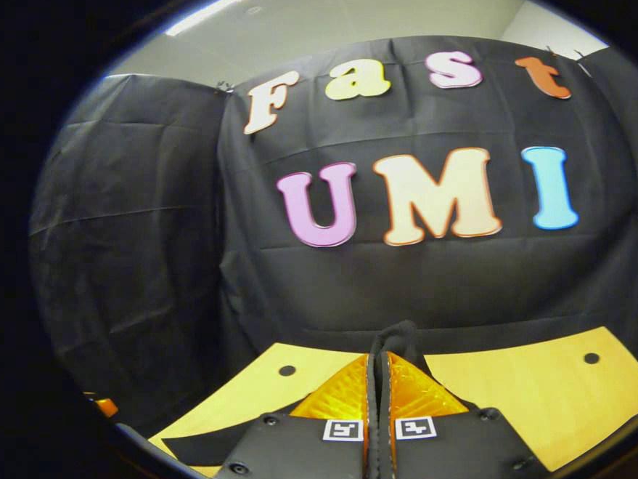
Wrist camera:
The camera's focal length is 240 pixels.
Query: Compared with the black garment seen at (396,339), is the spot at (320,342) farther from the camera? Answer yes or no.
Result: Yes.
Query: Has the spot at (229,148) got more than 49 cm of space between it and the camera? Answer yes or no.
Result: Yes.
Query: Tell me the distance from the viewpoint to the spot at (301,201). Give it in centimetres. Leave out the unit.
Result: 78.4
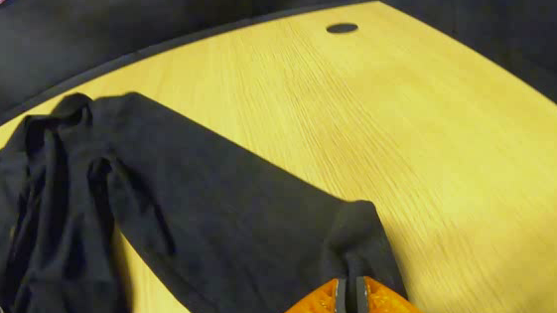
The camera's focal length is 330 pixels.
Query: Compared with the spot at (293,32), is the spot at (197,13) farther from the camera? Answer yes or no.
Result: Yes.
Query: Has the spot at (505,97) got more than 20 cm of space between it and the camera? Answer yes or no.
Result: Yes.
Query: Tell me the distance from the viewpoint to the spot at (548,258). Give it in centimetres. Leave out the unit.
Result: 14.5
